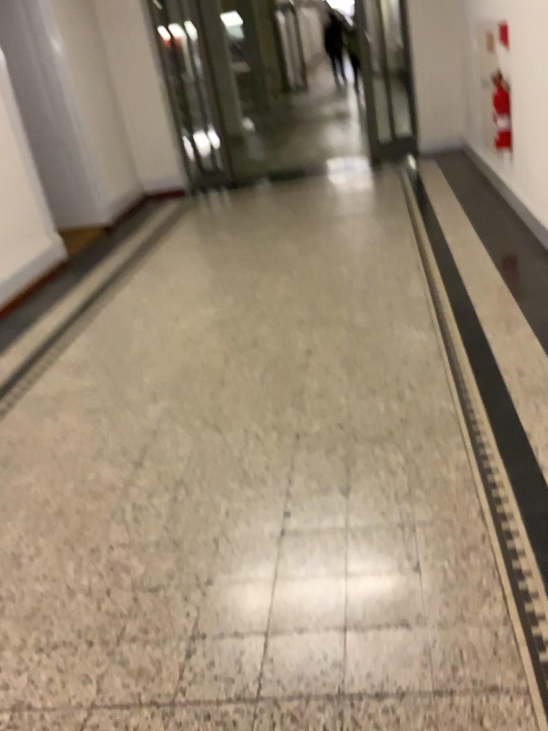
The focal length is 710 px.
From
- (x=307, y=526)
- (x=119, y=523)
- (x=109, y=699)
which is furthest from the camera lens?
(x=119, y=523)

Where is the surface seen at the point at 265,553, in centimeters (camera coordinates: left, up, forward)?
(3, -54, 205)

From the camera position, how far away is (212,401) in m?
3.05

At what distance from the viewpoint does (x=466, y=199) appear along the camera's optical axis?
16.1ft

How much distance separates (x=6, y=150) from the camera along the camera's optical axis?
5005 millimetres

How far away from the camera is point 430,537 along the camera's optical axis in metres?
1.98

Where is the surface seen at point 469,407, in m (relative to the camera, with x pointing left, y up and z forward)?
(-0.72, -0.16, 2.60)

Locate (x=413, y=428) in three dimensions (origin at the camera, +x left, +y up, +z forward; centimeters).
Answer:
(-51, -23, 259)

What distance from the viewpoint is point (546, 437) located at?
2275 millimetres

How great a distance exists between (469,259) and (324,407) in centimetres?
163

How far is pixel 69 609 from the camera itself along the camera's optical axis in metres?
2.02

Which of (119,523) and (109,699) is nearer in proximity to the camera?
(109,699)

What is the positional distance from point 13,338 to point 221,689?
10.8 feet

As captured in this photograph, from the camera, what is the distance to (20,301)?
197 inches

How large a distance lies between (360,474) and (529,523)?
570 millimetres

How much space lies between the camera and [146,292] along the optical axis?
4.41 m

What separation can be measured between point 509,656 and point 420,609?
0.78 ft

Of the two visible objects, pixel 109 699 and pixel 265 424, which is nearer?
pixel 109 699

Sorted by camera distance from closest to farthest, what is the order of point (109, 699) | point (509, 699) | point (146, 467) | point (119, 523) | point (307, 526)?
point (509, 699) → point (109, 699) → point (307, 526) → point (119, 523) → point (146, 467)

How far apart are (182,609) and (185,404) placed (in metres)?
1.27

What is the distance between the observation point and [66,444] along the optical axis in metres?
2.98

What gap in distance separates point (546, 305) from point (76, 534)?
2.40 meters
